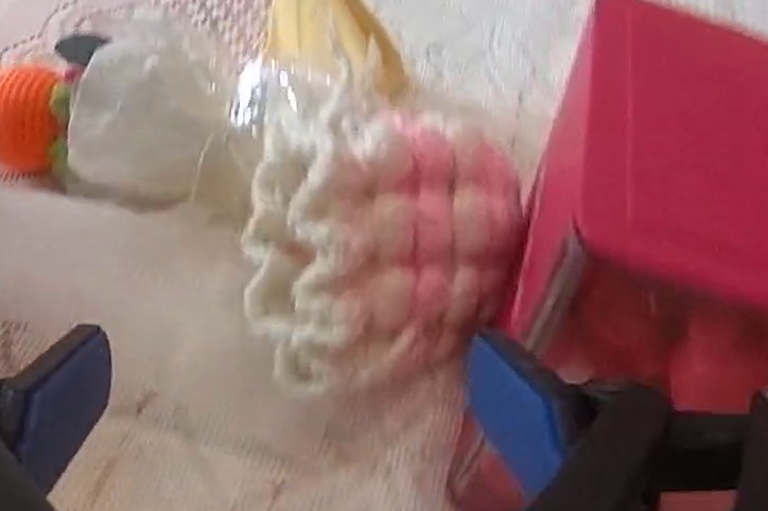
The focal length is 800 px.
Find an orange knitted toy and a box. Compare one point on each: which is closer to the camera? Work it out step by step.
Orange knitted toy: pixel (18, 110), depth ≈ 29.1 cm
Box: pixel (743, 215), depth ≈ 15.2 cm
Depths: 15.2 < 29.1
Closer: box
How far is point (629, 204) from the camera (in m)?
0.15
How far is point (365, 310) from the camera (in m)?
0.22
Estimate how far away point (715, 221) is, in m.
0.15
